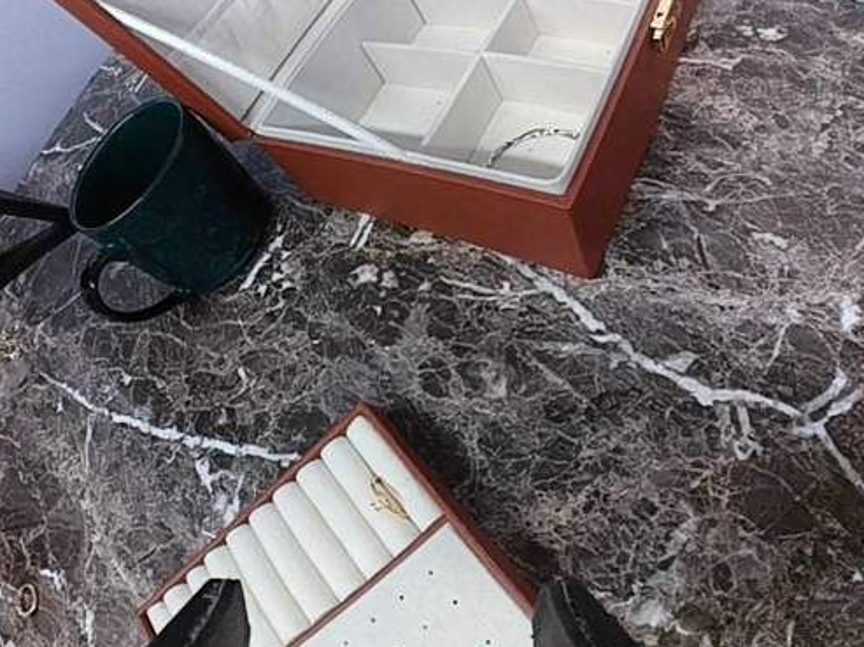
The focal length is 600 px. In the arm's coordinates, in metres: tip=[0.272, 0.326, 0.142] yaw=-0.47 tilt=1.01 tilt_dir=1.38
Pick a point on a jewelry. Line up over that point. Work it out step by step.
Jewelry: pixel (538, 132)
Spot straight below the gripper: (524, 603)
Gap right in the picture ≈ 0.027 m
Gap up in the picture ≈ 0.212 m
Picture right, in the arm's axes = (cos(yaw), sin(yaw)) = (cos(-0.47), sin(-0.47)) = (0.892, -0.453)
Picture up, in the arm's axes = (-sin(yaw), cos(yaw)) = (0.453, 0.892)
Move = gap right × picture right + gap up × picture up = 0.027 × (0.892, -0.453) + 0.212 × (0.453, 0.892) = (0.120, 0.177) m
Target = tip + move = (0.272, 0.326) + (0.120, 0.177) = (0.392, 0.503) m
Distance to move = √(0.120² + 0.177²) = 0.214 m
Lined up before the move (within 0.02 m)? 0.214 ≥ 0.02, so no
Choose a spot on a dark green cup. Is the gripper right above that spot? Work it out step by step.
Dark green cup: pixel (169, 206)
Spot straight below the gripper: (524, 603)
Gap right in the picture ≈ -0.147 m
Gap up in the picture ≈ 0.179 m
Picture right, in the arm's axes = (cos(yaw), sin(yaw)) = (cos(-0.47), sin(-0.47)) = (0.892, -0.453)
Picture up, in the arm's axes = (-sin(yaw), cos(yaw)) = (0.453, 0.892)
Move = gap right × picture right + gap up × picture up = -0.147 × (0.892, -0.453) + 0.179 × (0.453, 0.892) = (-0.050, 0.226) m
Target = tip + move = (0.272, 0.326) + (-0.050, 0.226) = (0.222, 0.552) m
Distance to move = √((-0.050)² + 0.226²) = 0.231 m
Lined up (within 0.02 m)? 0.231 ≥ 0.02, so no
